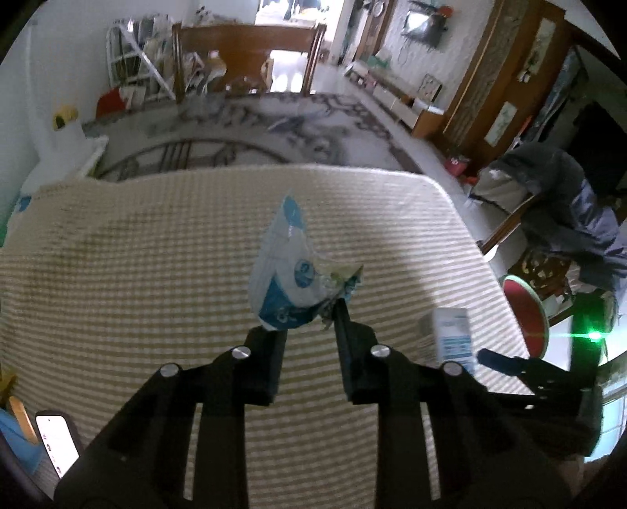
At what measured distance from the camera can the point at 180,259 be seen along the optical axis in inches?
9.10

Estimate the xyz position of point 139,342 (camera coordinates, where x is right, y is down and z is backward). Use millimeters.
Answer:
(-164, 92, -172)

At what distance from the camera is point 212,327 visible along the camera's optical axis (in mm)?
200

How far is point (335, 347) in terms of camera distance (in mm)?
211

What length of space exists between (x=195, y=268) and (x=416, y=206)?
324mm

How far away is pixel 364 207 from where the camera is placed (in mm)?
326

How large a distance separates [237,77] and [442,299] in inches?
27.02

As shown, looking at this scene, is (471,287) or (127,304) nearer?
(127,304)

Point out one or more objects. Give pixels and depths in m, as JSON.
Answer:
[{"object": "crumpled blue-white wrapper", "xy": [292, 269], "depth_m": 0.091}]

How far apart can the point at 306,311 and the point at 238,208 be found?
0.221 m

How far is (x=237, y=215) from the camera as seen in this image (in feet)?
0.911

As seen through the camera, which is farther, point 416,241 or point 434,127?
point 434,127

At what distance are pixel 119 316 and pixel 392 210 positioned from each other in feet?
1.216

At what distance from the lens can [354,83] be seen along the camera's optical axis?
3043mm

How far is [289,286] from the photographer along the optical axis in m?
0.090

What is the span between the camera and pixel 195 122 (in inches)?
15.55

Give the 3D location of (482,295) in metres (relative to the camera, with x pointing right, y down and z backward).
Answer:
(0.244, 0.071, -0.278)
